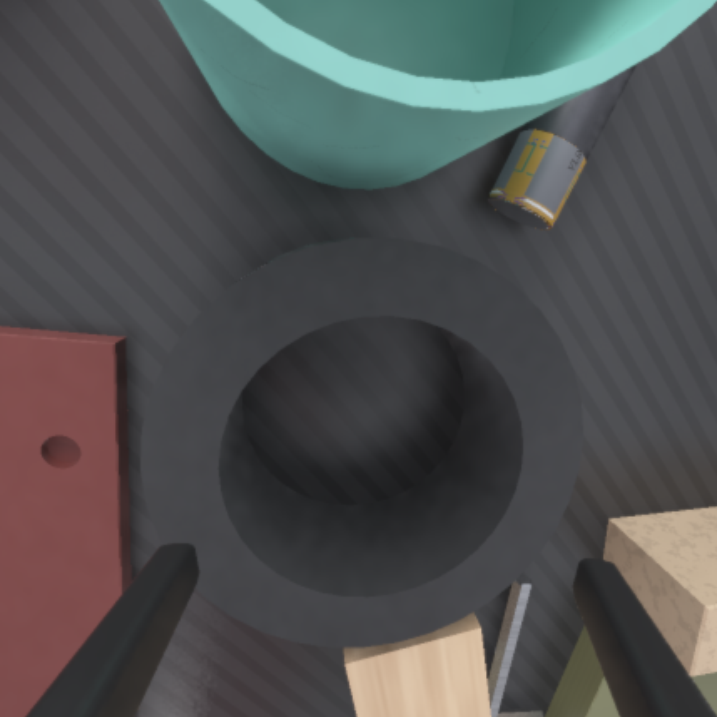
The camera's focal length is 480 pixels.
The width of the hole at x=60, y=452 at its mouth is 0.011 meters.
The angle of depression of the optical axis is 75°.
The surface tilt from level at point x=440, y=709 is 0°.
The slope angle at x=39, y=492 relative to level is 0°.
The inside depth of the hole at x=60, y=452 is 0.004 meters.
